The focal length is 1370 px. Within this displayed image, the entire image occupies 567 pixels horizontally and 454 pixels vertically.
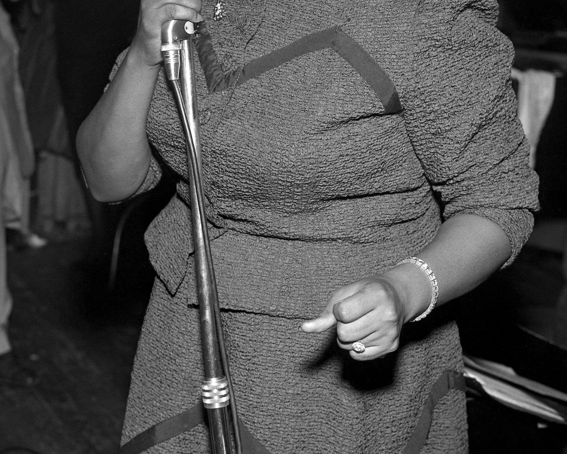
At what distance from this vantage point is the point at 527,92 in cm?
559

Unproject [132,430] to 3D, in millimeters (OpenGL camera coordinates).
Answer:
(-234, -315, -2141)

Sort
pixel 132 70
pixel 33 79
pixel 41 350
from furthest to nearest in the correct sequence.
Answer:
pixel 33 79 > pixel 41 350 > pixel 132 70

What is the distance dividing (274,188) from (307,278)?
0.14 meters

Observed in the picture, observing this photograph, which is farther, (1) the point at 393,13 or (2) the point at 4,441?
(2) the point at 4,441

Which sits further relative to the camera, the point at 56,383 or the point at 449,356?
the point at 56,383

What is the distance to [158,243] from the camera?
2.15m

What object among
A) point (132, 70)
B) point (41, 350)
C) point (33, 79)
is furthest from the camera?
point (33, 79)

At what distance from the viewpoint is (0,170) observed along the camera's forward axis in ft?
16.0

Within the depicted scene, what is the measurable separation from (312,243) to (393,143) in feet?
0.61

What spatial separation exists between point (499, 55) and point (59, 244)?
497cm

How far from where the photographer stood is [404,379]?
2094 mm

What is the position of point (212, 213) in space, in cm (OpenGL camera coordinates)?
(-11, 2, -205)

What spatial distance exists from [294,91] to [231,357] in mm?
403

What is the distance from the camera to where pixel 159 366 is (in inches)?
83.3

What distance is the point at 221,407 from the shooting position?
1.59m

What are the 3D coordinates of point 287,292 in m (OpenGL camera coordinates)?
(0.01, -0.09, -1.98)

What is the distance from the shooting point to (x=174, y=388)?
2.08m

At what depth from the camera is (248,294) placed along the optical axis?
1.99 m

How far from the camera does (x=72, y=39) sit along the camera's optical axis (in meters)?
6.31

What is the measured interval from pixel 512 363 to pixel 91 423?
209cm

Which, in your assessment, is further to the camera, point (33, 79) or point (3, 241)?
point (33, 79)

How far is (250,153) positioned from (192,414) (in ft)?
1.37
